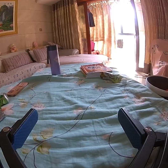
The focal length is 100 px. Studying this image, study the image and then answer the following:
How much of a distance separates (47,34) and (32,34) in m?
0.565

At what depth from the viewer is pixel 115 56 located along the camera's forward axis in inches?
137.98

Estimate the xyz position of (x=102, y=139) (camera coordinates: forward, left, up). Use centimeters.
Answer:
(18.4, -4.3, -12.0)

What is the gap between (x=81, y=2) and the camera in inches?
82.71

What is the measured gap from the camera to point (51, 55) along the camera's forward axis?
0.535m

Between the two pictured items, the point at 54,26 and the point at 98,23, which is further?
the point at 98,23

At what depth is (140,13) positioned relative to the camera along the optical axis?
61.45 inches

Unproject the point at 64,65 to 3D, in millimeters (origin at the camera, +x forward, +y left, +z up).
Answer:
(823, 164, 158)

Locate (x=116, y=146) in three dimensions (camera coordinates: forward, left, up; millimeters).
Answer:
(163, -70, -128)

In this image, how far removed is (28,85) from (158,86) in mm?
741

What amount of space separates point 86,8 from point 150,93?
2.850 meters

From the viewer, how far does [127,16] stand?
257.3 centimetres

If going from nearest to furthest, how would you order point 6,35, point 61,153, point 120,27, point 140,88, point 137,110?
point 61,153 < point 137,110 < point 140,88 < point 6,35 < point 120,27

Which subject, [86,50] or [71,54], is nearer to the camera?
[71,54]

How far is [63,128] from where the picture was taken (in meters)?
0.220

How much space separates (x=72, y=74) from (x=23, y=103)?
335mm

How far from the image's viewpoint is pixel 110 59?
11.543 ft

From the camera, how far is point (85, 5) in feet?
6.938

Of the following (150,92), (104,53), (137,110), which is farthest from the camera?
(104,53)

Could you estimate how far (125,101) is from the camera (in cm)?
30.4

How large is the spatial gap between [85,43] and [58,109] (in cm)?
273.4

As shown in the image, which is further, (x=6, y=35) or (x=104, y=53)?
(x=104, y=53)

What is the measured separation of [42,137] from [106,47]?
3.860 m
